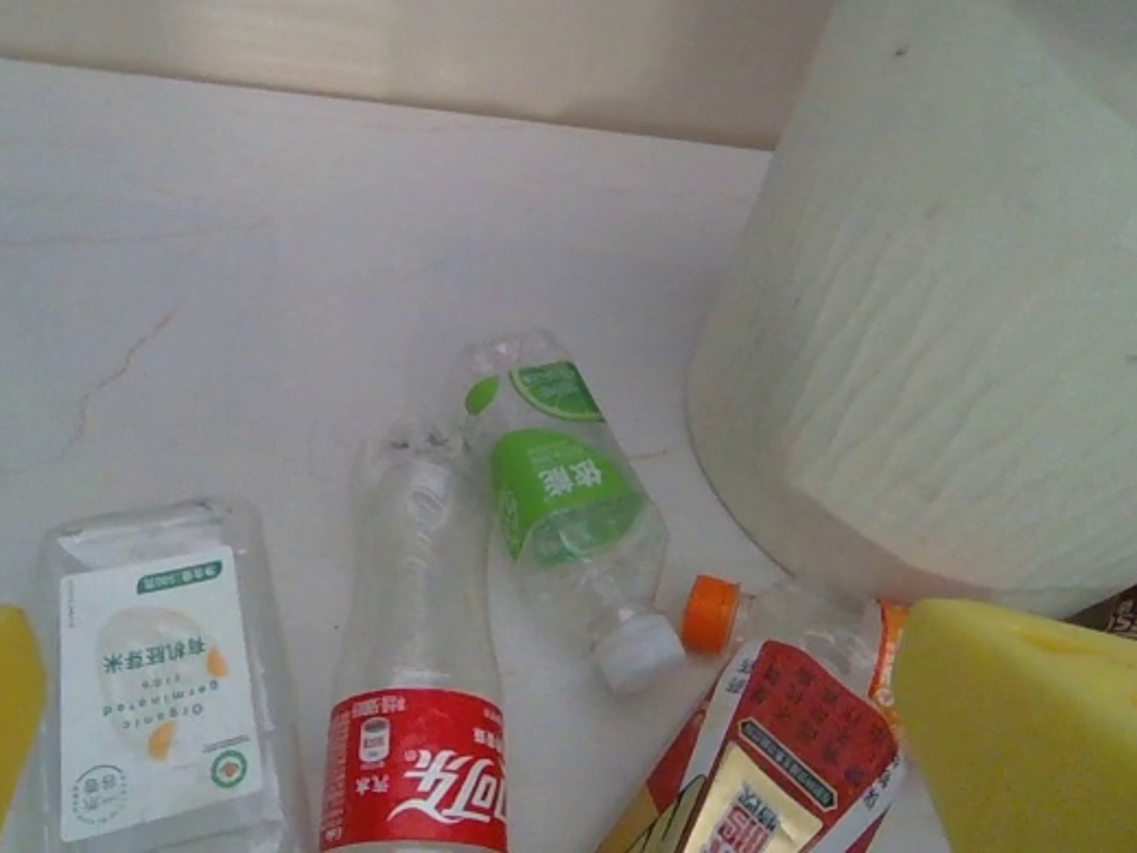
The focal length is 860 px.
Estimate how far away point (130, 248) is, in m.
0.488
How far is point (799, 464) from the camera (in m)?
0.361
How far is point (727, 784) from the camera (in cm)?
27.3
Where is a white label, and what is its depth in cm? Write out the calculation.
Position in the image: (158, 733)
Opposite edges: (63, 706), (249, 679)
Size in pixels = √((249 − 63)² + (706 − 679)²) = 188 px
Actual size ≈ 5.9 cm
Depth = focal length × actual size ÷ size in pixels = 860 × 5.9 ÷ 188 = 27.0 cm
